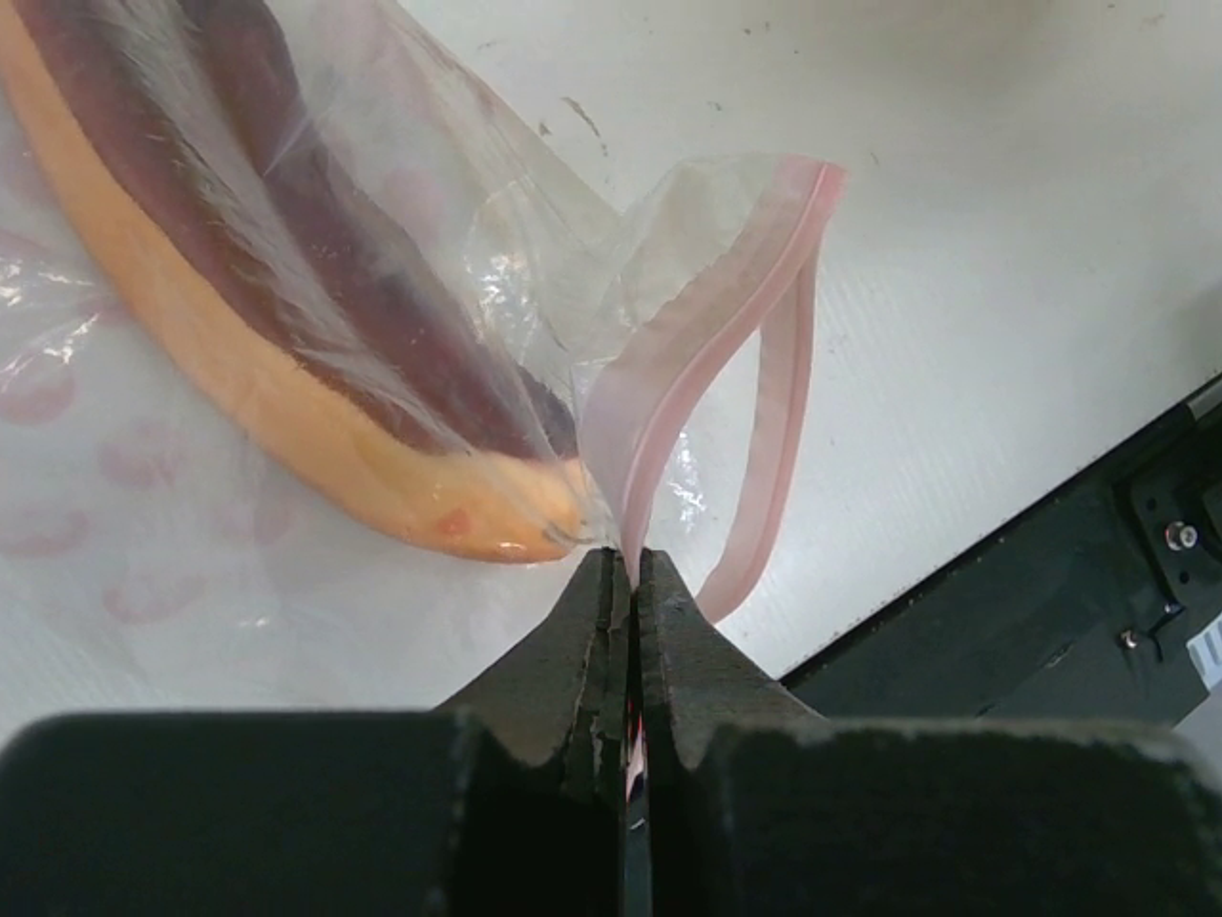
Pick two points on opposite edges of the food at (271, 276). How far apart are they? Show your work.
Real size ≈ 8.3 cm
Edges: (171, 352), (371, 202)
Size in the image = √((371 - 171)² + (352 - 202)²) = 250 px
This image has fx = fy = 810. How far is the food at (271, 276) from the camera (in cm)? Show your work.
Distance = focal length × real size / size in the image = 810 × 8.3 / 250 = 26.9 cm
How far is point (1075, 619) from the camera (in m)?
0.364
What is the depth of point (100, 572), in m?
0.263
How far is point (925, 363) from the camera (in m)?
0.341
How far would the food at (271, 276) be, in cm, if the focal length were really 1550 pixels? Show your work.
Distance = focal length × real size / size in the image = 1550 × 8.3 / 250 = 51.5 cm
